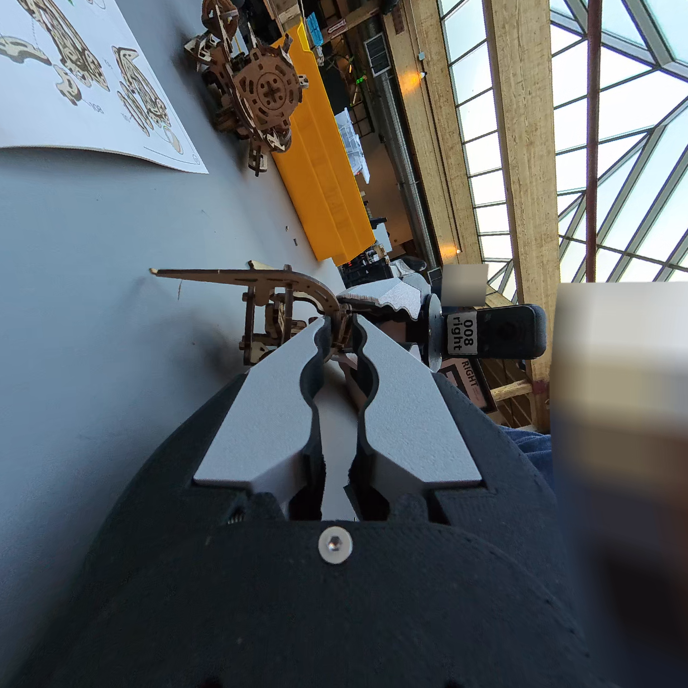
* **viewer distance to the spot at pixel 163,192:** 5.8 in
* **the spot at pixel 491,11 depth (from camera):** 122.3 in
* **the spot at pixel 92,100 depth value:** 4.3 in
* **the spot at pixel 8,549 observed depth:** 2.3 in
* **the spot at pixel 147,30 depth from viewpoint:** 7.5 in
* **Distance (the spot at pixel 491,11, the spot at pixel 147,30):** 188.0 in
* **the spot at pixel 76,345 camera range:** 3.3 in
